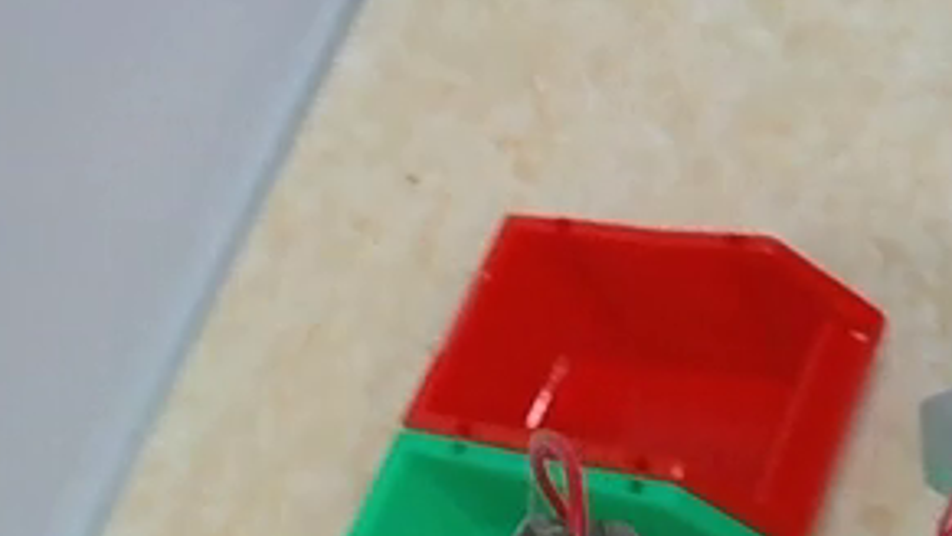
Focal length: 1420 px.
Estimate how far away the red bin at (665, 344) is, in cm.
65.3
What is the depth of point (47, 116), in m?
0.773
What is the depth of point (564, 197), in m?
0.779
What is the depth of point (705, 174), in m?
0.750
